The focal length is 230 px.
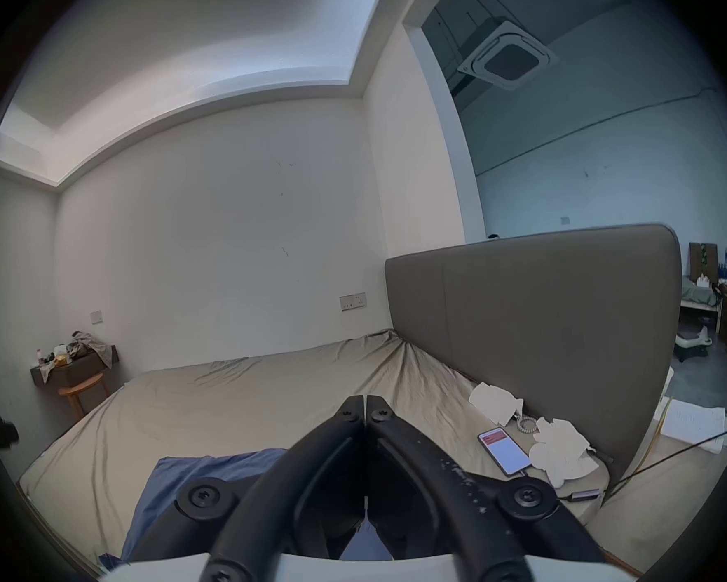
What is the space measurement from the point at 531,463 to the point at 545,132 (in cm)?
572.3

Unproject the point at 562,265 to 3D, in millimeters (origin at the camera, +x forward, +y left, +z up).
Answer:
(371, -415, 57)

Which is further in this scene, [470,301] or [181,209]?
[181,209]

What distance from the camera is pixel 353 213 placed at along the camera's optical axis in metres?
1.528

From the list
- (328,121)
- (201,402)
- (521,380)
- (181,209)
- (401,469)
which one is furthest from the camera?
(328,121)

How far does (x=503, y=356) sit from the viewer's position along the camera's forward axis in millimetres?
583

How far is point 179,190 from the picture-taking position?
1227 millimetres

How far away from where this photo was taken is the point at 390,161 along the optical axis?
1.269 m

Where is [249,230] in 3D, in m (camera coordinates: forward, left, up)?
(1.380, 0.739, 0.396)

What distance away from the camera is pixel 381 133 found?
1.309 meters

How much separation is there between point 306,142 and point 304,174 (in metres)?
0.258

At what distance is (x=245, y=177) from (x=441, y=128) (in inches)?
49.49

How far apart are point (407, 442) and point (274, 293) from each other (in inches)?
58.94

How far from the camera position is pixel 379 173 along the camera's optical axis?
1.483 m

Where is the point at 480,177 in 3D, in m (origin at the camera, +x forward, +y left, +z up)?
(5.486, -3.215, 3.151)

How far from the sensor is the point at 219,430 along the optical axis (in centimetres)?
63.5

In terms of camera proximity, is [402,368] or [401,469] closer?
[401,469]

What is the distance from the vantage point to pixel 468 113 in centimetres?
492.7

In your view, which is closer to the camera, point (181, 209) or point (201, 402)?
point (201, 402)

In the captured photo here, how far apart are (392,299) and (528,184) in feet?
16.498

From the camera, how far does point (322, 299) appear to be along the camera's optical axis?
151.5 cm

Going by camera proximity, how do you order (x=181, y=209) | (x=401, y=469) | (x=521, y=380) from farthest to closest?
(x=181, y=209) > (x=521, y=380) > (x=401, y=469)

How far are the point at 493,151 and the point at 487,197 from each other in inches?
50.42
